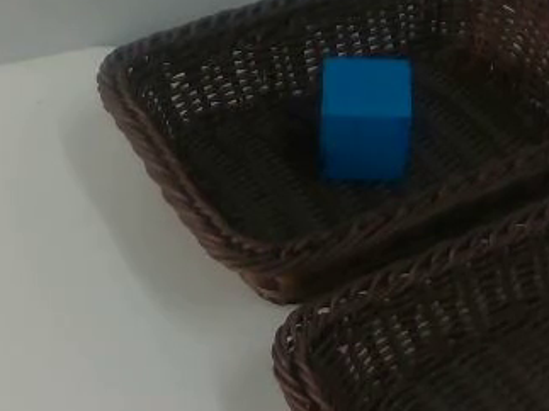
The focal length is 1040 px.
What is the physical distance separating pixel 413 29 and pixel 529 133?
10.6cm

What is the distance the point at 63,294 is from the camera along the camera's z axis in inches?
21.98

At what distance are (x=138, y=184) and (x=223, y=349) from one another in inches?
5.16

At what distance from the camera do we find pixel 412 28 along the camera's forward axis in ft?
2.208

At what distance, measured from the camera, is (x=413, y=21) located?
2.205 ft

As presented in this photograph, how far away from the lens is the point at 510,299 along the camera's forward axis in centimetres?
52.6

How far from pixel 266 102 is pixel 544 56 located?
0.175m

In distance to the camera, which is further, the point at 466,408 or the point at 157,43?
the point at 157,43

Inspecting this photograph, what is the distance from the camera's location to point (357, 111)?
557 mm

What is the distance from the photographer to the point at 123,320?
1.792ft

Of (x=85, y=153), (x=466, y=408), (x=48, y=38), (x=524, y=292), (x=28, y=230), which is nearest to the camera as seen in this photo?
(x=466, y=408)

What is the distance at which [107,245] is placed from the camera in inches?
22.96

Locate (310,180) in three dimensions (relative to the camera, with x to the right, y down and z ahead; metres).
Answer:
(0.020, -0.014, 0.596)

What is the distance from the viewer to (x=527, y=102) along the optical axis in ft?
2.126

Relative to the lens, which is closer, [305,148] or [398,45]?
[305,148]

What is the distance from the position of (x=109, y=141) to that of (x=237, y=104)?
8.2cm

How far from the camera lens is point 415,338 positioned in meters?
0.504

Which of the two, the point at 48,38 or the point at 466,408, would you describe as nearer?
the point at 466,408

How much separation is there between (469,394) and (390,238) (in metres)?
0.085

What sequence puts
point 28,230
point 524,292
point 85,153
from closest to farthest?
point 524,292, point 28,230, point 85,153

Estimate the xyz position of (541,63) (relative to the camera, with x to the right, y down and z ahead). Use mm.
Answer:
(166, -88, 645)

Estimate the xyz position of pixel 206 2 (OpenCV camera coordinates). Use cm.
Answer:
(-4.6, -13.8, 71.3)

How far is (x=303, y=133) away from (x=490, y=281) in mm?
166
